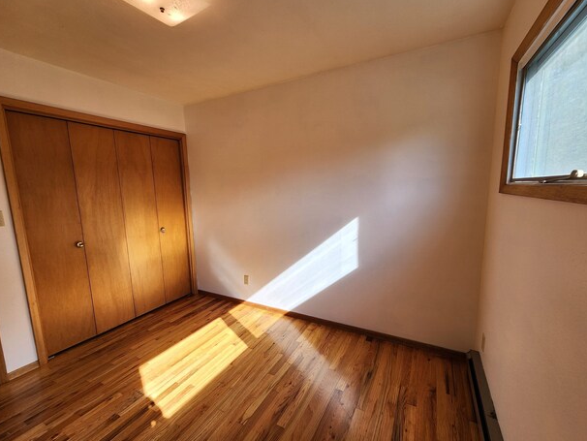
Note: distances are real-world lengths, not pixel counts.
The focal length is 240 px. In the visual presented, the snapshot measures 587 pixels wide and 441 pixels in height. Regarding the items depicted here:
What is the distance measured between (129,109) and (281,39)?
1.75m

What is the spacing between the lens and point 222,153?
282 centimetres

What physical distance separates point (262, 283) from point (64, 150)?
2.16 metres

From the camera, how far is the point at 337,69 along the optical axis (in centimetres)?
211

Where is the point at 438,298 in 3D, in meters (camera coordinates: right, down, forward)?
(1.17, 0.63, 1.92)

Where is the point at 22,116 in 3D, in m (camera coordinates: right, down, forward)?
(-2.03, -0.78, 1.89)

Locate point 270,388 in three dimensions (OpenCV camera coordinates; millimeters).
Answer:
(-157, 1187, 1707)

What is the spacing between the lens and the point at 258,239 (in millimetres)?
2735

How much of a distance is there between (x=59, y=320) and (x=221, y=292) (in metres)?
1.48

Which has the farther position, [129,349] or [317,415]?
[129,349]

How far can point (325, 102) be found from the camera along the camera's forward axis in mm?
2188

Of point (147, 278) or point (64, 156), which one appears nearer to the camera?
point (64, 156)

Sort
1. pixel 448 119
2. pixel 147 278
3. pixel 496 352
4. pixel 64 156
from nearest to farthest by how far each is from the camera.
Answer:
pixel 496 352
pixel 448 119
pixel 64 156
pixel 147 278

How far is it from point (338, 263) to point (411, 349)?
939 millimetres

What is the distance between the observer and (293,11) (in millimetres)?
1424

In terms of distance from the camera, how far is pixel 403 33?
163 centimetres

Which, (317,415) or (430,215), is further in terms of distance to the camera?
(430,215)

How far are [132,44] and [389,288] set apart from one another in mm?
2682

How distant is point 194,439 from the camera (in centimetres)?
136

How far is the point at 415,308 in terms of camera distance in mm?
2015

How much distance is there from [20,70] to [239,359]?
2.71 metres

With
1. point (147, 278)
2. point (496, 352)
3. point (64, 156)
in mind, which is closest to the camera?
point (496, 352)

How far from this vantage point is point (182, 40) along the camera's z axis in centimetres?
168
